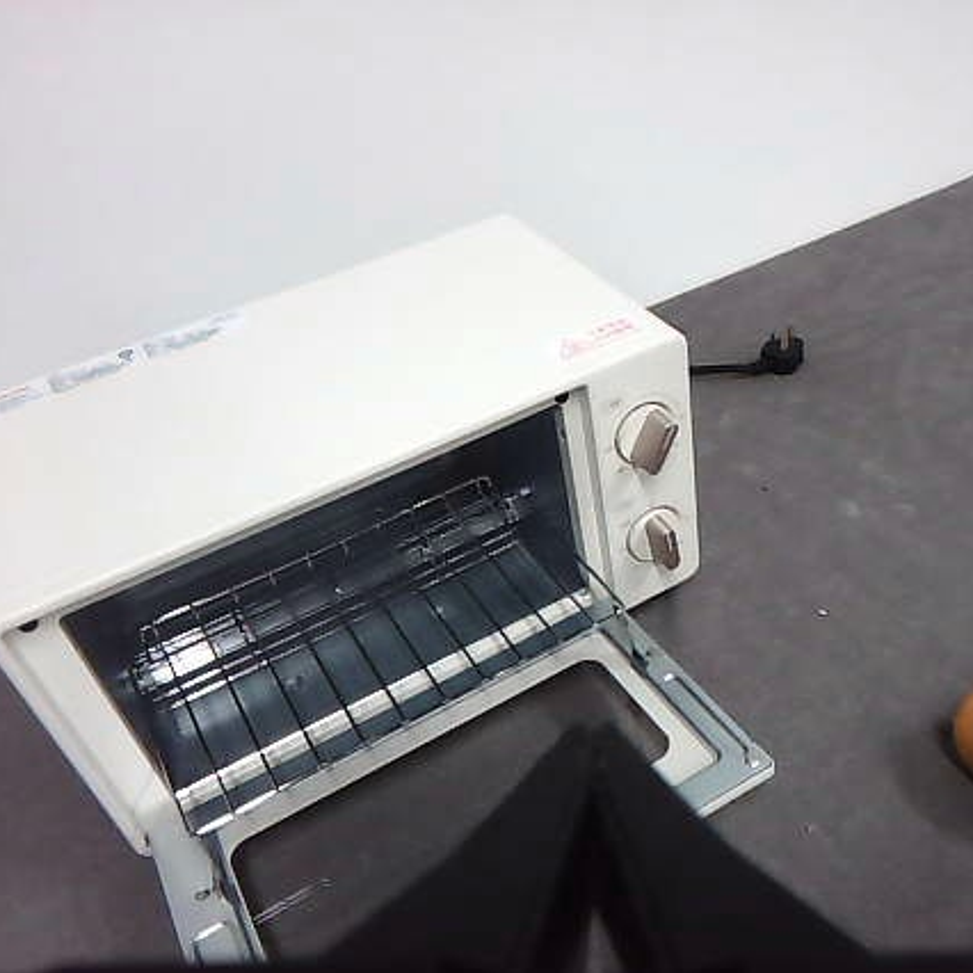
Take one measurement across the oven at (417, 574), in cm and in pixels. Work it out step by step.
Real span ≈ 36.1 cm
Opposite edges: (23, 699), (696, 487)
Span in pixels = sqrt((696 - 23)^2 + (699 - 487)^2) = 706 px
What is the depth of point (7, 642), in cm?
43.8
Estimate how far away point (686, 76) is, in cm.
86.8
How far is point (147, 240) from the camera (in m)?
0.735
